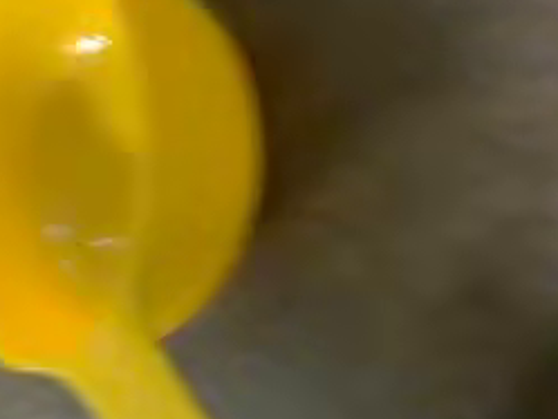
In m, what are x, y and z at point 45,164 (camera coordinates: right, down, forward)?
(-0.041, -0.008, 0.125)

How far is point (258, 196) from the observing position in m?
0.126

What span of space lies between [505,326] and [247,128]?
0.155 feet

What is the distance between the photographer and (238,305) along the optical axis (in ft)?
0.425

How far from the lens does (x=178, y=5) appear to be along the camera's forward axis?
11.3 centimetres

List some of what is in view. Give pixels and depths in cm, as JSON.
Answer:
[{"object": "yellow scoop", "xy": [93, 131], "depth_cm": 12.4}]

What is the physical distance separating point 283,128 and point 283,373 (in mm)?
41

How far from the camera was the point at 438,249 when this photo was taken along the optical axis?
115 millimetres

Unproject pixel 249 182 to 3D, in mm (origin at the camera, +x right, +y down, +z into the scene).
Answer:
(-5, -4, 122)

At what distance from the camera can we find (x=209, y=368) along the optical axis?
0.134m

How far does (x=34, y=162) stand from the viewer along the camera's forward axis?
0.124 meters

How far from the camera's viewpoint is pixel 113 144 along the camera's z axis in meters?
0.124

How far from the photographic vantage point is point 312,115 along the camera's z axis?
0.121 m

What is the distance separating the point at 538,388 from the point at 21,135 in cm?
8.9

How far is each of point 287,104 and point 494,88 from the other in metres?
0.031
